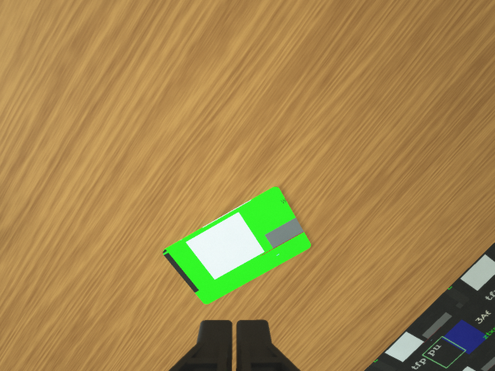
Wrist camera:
(1) Is the fingertip distance to the card at pixel x=238, y=246 shorter than 8.2 cm? Write 1 for yes and 0 for no.
Solution: 0
(2) What lateral correction lines the TCP up with pixel x=346, y=146? Round it.
Solution: Right 7 cm
(3) What's the planar correction from the current tool axis to pixel x=288, y=70? Round it.
Solution: Right 3 cm / up 10 cm
(4) Please tell me how far I should go up or down in the tool frame to center on pixel x=346, y=146. Round it.
Solution: Up 6 cm
